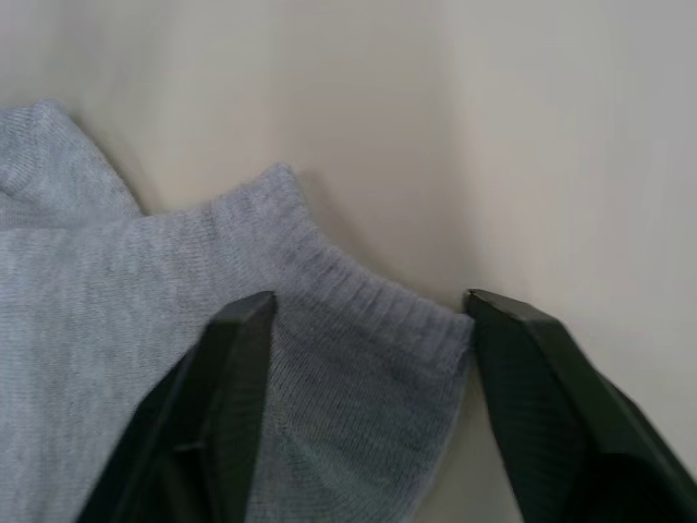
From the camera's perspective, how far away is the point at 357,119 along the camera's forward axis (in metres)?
0.118

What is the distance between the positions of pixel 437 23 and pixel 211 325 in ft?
0.334

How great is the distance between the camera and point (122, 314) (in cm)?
10.8

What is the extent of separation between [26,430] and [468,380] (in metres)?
0.110

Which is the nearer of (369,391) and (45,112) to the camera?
(369,391)

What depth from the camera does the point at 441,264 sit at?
102 mm

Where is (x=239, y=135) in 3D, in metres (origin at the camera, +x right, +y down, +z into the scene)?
(-0.032, -0.037, 0.127)

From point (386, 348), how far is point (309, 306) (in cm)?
1.9

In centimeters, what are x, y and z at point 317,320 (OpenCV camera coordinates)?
(-0.7, 1.4, 9.5)

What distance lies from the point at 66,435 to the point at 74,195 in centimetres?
6.5

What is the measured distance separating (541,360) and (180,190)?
0.356 feet

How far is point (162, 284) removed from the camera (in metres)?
0.107

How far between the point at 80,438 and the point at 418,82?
0.414ft

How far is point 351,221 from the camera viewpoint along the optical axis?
110 millimetres

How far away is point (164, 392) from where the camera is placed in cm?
6.6

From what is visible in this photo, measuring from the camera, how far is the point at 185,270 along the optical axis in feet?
0.351

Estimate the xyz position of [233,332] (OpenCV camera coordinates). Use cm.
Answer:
(-1.9, 1.2, 7.2)

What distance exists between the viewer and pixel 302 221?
0.101 m

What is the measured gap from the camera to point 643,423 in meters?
0.062
